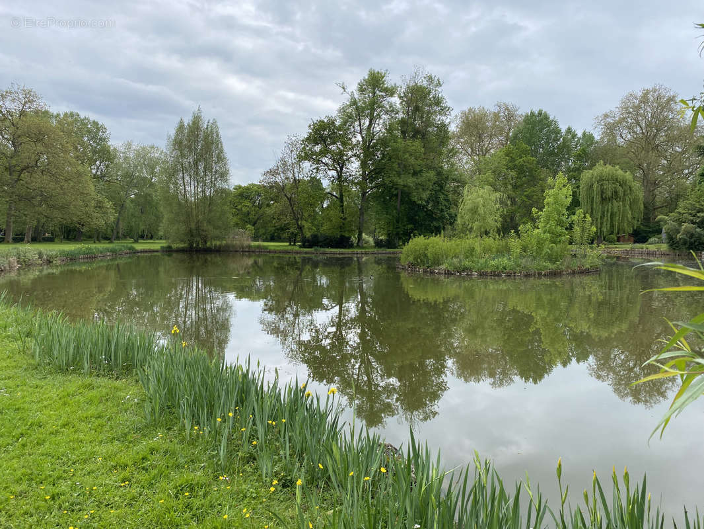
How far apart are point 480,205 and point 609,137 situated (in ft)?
86.1

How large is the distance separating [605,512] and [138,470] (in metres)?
2.80

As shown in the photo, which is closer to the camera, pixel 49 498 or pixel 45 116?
pixel 49 498

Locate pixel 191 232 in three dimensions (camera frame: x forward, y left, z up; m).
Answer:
(33.66, 13.08, 2.61)

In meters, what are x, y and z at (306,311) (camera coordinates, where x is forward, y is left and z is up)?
(9.98, 1.11, -1.12)

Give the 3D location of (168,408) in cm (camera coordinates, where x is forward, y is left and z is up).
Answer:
(362, 160, -126)

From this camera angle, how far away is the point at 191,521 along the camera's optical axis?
2.39 m

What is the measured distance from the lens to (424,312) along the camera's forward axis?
9.48 metres

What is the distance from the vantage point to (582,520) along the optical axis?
1693mm

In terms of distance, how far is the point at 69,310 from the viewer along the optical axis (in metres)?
8.75

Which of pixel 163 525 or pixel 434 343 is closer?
pixel 163 525

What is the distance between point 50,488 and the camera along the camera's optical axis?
2.63 metres

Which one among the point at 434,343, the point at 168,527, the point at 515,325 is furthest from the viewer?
the point at 515,325

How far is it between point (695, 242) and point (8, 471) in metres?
32.4

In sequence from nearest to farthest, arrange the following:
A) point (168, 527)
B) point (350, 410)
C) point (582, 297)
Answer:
1. point (168, 527)
2. point (350, 410)
3. point (582, 297)

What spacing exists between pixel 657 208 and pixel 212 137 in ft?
126

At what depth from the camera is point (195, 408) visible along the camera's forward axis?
326 centimetres

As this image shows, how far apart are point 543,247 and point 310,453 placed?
1616cm

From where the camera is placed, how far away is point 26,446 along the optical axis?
311 cm

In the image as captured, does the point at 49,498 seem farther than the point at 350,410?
No

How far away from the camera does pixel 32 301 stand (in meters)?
9.50

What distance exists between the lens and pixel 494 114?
40.7 metres

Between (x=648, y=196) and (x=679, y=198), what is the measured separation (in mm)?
2319
